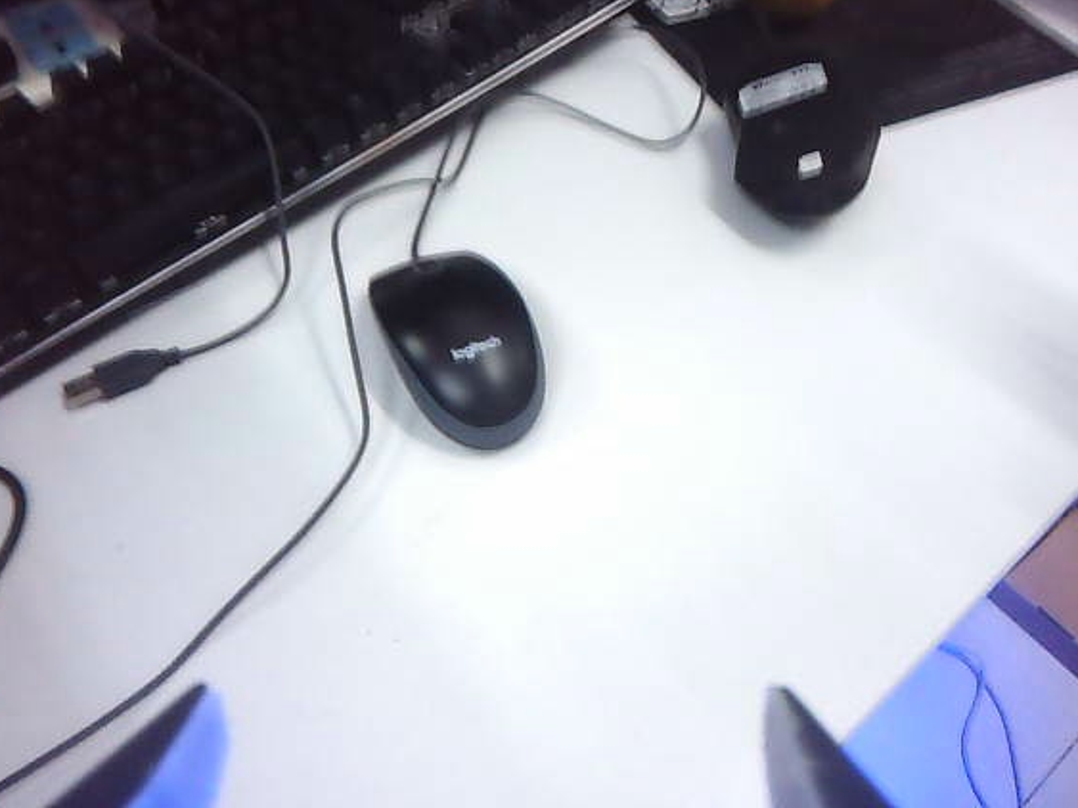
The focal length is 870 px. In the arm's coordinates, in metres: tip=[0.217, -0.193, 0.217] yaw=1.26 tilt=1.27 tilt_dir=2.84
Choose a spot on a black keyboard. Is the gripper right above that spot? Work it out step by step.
Black keyboard: at (100, 196)
Going straight down, the gripper lands: below the picture
Gap right in the picture ≈ -0.205 m
Gap up in the picture ≈ 0.272 m
Picture right, in the arm's axes = (cos(yaw), sin(yaw)) = (cos(1.26), sin(1.26)) = (0.306, 0.952)
Picture up, in the arm's axes = (-sin(yaw), cos(yaw)) = (-0.952, 0.306)
Move = gap right × picture right + gap up × picture up = -0.205 × (0.306, 0.952) + 0.272 × (-0.952, 0.306) = (-0.322, -0.112) m
Goal = tip + move = (0.217, -0.193) + (-0.322, -0.112) = (-0.105, -0.305) m
Length of the move = √((-0.322)² + (-0.112)²) = 0.341 m
Lined up (within 0.02 m)? 0.341 ≥ 0.02, so no
